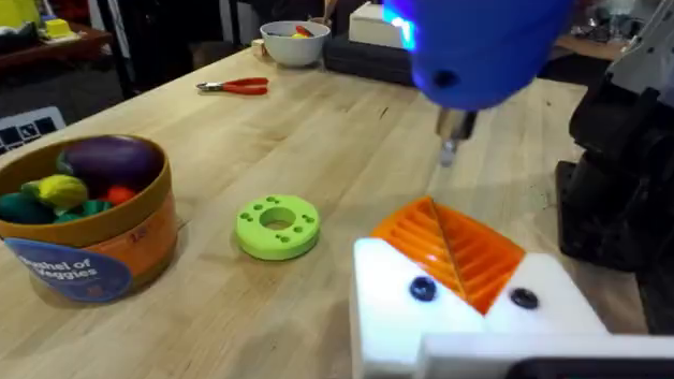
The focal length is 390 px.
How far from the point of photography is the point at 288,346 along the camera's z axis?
31.2 centimetres

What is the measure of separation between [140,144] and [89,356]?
0.183 meters

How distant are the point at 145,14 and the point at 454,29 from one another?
9.171 ft

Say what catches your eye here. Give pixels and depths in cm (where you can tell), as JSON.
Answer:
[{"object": "white bowl", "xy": [293, 41], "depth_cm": 79.6}, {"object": "bright-green disc", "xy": [277, 226], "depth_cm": 42.3}, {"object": "white holder", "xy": [467, 317]}]

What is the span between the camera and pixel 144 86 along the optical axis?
8.889 ft

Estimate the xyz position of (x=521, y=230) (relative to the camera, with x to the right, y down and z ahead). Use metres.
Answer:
(0.208, 0.046, 0.441)

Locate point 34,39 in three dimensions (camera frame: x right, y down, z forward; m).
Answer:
(-0.985, -0.490, 1.276)

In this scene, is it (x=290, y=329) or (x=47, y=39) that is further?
(x=47, y=39)

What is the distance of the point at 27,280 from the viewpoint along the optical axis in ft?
1.164

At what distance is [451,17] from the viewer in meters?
0.085

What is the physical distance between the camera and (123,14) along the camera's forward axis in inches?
96.13

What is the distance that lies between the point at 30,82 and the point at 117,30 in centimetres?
101.3

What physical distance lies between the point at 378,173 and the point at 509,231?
176mm

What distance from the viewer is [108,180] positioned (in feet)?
1.179

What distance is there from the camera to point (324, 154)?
563 millimetres

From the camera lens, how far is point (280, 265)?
1.254 feet

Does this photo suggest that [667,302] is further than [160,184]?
Yes

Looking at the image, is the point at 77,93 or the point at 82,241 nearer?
the point at 82,241
